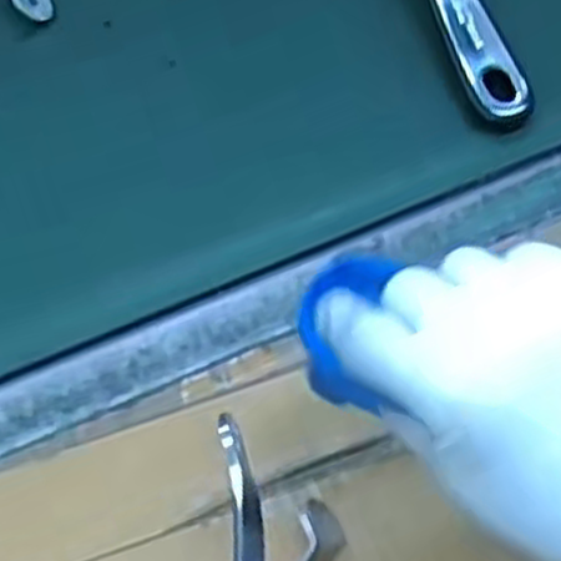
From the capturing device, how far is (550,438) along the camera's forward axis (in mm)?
283

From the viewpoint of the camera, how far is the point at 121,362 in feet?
1.52

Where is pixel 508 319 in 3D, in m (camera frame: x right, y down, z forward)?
(0.070, 0.012, 0.300)

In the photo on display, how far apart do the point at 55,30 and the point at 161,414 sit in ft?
0.85

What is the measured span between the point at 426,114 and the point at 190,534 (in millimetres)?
263

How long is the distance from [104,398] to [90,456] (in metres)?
0.03

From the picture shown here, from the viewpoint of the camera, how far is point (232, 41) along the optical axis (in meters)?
0.58

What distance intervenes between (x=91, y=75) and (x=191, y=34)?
0.198 feet

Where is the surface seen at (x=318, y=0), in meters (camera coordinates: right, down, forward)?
(0.023, -0.157, 0.584)

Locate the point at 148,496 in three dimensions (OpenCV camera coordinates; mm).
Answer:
(-56, 92, 420)

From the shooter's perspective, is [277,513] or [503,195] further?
[503,195]

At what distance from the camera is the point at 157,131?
0.57 meters

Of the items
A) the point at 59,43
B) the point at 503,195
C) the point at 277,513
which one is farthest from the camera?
the point at 59,43

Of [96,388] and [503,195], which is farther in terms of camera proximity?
[503,195]

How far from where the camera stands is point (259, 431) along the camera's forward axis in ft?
1.44

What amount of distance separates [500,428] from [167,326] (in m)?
0.22

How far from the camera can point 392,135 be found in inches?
21.60

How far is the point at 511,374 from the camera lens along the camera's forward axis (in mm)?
285

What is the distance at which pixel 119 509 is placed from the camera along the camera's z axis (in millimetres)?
419

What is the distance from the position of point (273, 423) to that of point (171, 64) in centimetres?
23.9

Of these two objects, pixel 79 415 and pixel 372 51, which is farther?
pixel 372 51

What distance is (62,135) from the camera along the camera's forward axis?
1.871 ft

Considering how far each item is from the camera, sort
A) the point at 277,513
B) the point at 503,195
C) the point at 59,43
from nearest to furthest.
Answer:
the point at 277,513 < the point at 503,195 < the point at 59,43
